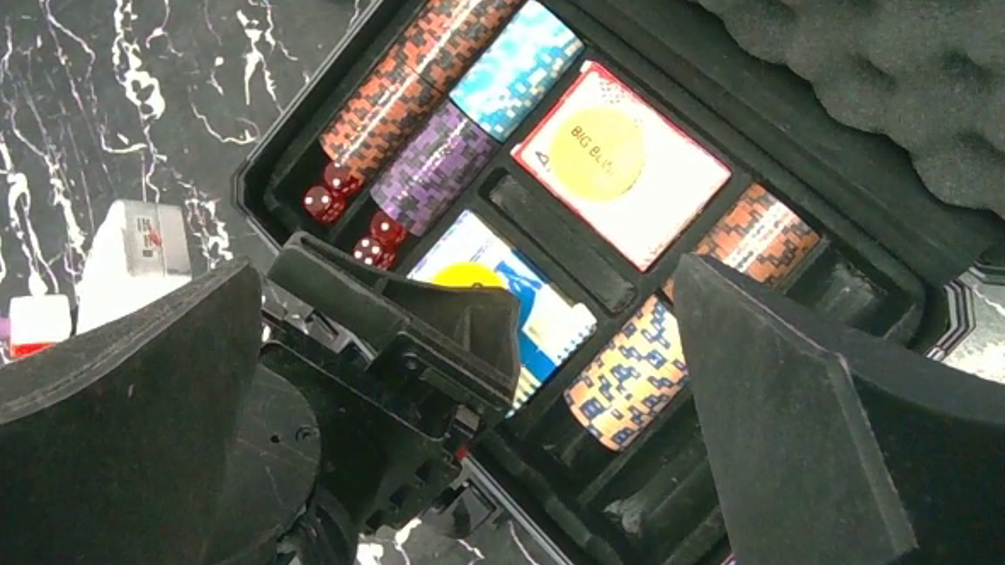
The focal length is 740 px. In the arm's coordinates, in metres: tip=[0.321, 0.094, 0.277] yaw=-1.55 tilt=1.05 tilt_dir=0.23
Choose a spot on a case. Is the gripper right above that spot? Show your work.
Case: at (614, 506)
Where the gripper would land: (632, 275)
Gap right in the image: about -0.014 m
Gap up in the image: about -0.117 m
Image right, in the arm's axes = (cos(yaw), sin(yaw)) = (cos(-1.55), sin(-1.55)) = (0.021, -1.000)
Image up, in the arm's axes = (-sin(yaw), cos(yaw)) = (1.000, 0.021)
Move = gap right * image right + gap up * image up = -0.014 * (0.021, -1.000) + (-0.117) * (1.000, 0.021) = (-0.117, 0.012) m
New position = tip + move = (0.321, 0.094) + (-0.117, 0.012) = (0.204, 0.106) m
Distance to move = sqrt((-0.117)^2 + 0.012^2) = 0.118 m
Lined up (within 0.02 m)? 0.118 >= 0.02, so no
